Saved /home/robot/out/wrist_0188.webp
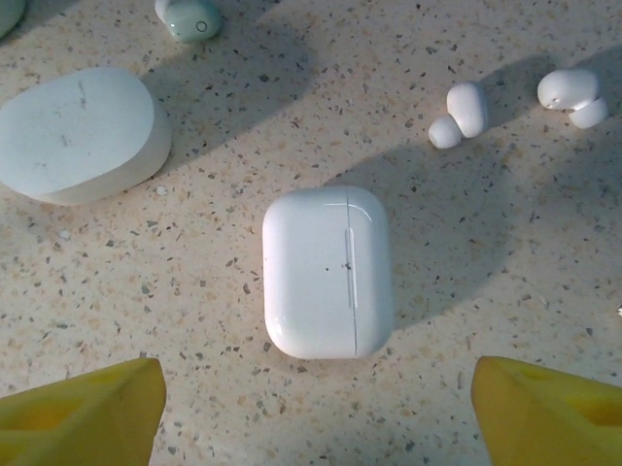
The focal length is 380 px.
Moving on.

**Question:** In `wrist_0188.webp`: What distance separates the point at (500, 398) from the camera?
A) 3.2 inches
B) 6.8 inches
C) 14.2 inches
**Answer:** A) 3.2 inches

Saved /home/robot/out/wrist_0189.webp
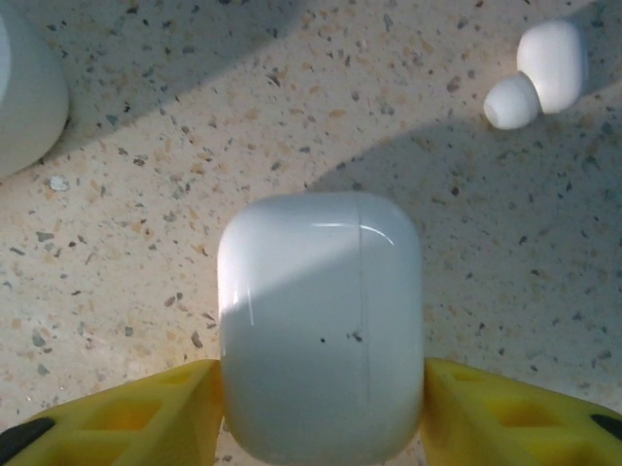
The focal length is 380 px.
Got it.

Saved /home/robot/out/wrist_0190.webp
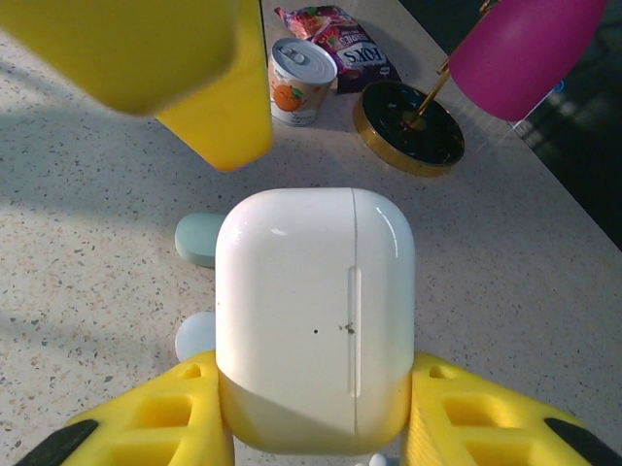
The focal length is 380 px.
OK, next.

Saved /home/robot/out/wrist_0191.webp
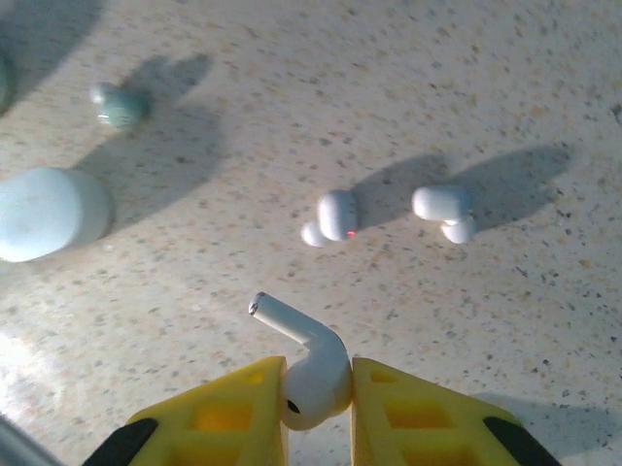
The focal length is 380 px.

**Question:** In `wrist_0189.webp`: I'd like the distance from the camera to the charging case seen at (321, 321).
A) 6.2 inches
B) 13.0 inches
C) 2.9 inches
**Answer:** C) 2.9 inches

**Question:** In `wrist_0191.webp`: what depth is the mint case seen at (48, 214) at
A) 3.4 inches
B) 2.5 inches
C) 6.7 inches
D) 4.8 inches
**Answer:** C) 6.7 inches

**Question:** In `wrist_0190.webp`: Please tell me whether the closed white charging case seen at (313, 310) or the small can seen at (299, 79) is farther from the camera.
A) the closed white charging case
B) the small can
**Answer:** B) the small can

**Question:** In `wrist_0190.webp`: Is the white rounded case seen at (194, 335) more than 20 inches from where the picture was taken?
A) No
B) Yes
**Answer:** A) No

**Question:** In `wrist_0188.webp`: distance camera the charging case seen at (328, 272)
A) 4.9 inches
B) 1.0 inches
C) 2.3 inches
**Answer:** A) 4.9 inches

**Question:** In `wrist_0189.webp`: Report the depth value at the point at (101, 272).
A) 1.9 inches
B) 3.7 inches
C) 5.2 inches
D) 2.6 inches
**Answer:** B) 3.7 inches

